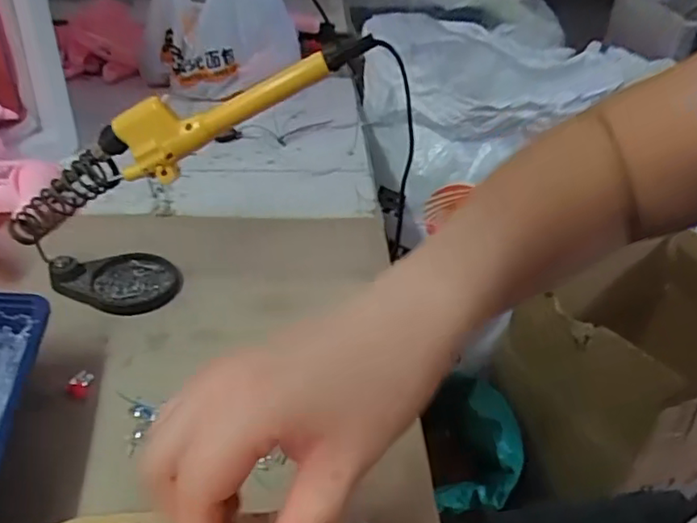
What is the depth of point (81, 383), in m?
0.39
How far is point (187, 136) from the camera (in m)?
0.37
